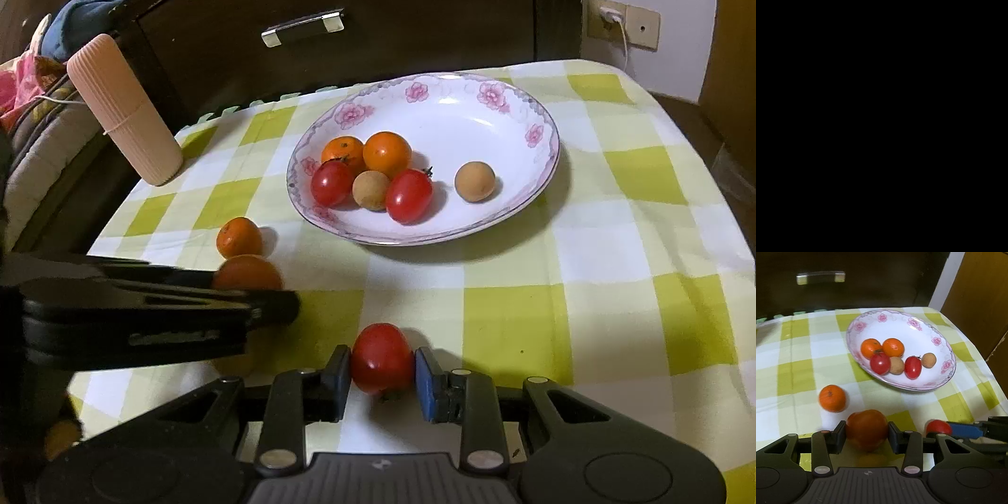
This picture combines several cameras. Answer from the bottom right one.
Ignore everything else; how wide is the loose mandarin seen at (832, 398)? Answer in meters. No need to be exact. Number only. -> 0.03
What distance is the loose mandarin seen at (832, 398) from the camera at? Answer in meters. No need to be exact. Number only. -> 0.16
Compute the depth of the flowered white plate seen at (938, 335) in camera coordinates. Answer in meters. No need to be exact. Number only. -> 0.25
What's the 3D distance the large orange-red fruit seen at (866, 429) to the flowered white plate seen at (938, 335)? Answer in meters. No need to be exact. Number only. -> 0.23
